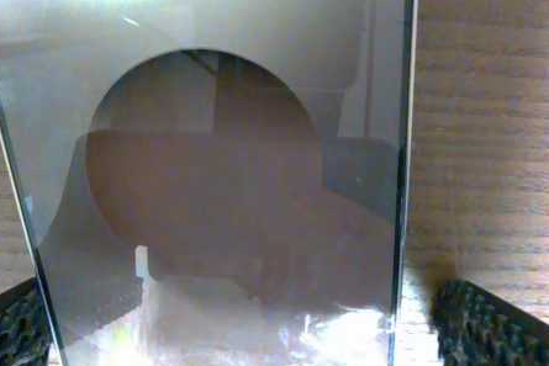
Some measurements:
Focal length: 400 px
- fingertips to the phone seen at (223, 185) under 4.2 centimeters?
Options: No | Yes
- Yes
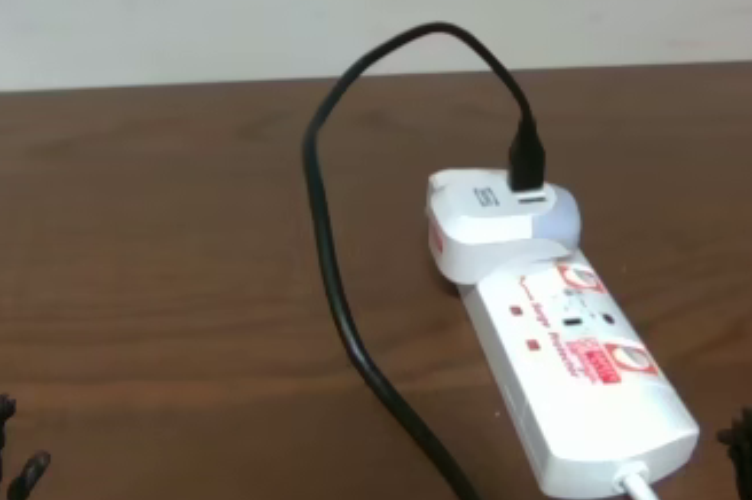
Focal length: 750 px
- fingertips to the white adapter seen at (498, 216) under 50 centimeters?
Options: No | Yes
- Yes
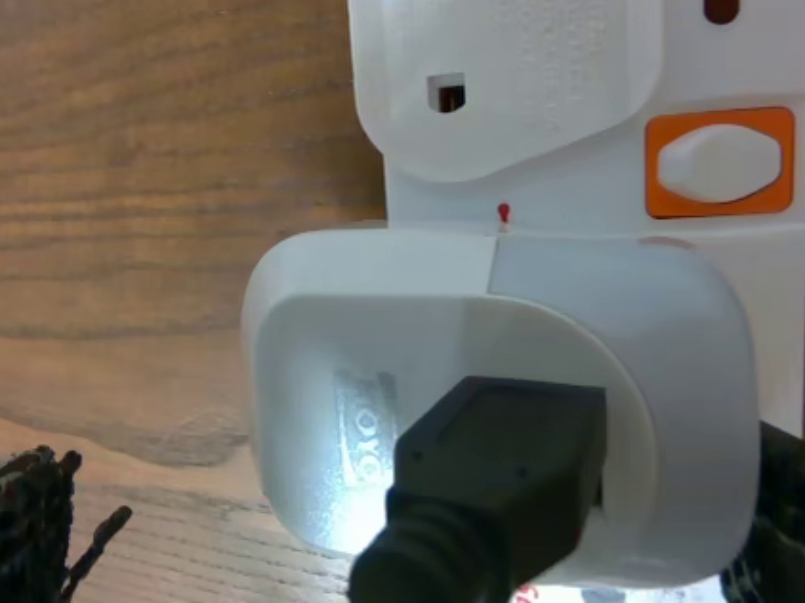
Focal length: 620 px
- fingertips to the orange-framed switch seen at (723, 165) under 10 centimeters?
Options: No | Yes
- Yes
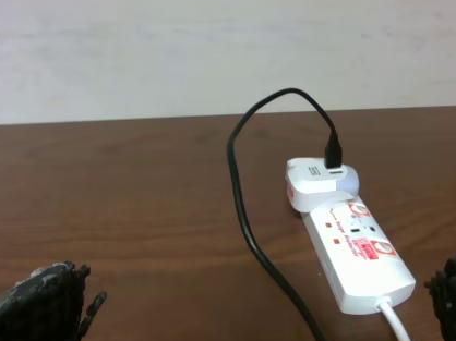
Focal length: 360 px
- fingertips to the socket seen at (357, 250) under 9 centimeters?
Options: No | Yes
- No
